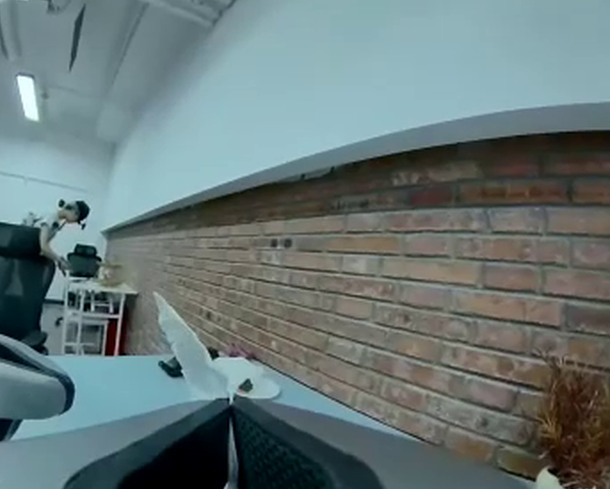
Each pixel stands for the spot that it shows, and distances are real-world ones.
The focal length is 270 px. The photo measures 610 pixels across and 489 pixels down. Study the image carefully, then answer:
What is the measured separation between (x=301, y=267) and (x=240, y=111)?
0.72 m

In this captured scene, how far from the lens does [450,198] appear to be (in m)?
0.63

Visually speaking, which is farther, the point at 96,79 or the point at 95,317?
the point at 96,79

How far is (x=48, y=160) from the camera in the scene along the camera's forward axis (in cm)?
314.5

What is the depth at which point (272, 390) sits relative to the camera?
2.165ft

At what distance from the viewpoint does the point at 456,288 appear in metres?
0.58

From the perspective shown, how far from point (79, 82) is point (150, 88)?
1.02 m

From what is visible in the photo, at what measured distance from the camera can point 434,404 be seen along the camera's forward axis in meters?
0.54

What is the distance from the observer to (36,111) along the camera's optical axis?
248.0 centimetres

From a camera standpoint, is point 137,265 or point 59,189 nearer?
point 137,265

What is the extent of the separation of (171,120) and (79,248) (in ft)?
8.90

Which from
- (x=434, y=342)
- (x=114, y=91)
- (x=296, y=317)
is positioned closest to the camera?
(x=434, y=342)

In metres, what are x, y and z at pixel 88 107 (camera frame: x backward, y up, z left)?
(-2.944, 2.161, 3.056)

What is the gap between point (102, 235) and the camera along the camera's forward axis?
3.71 meters

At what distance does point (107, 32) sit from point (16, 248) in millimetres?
2386

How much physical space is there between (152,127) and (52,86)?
2.03 m

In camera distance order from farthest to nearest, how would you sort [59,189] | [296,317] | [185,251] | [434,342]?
[59,189]
[185,251]
[296,317]
[434,342]

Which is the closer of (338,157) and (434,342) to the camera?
(434,342)

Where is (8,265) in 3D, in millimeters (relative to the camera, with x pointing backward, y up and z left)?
(-830, -75, 1468)

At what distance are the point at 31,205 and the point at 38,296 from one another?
381.8 cm

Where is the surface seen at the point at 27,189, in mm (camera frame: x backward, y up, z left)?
(-2901, 1055, 4417)

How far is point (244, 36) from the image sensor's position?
120.8 cm

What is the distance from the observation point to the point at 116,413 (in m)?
0.38
